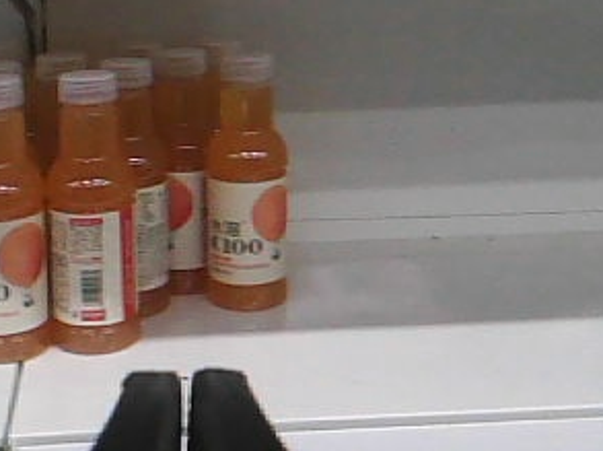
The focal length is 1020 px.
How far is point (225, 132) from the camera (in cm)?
77.3
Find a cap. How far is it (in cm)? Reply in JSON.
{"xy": [79, 87], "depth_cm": 68.7}
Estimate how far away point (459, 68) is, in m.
0.920
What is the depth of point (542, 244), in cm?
92.4
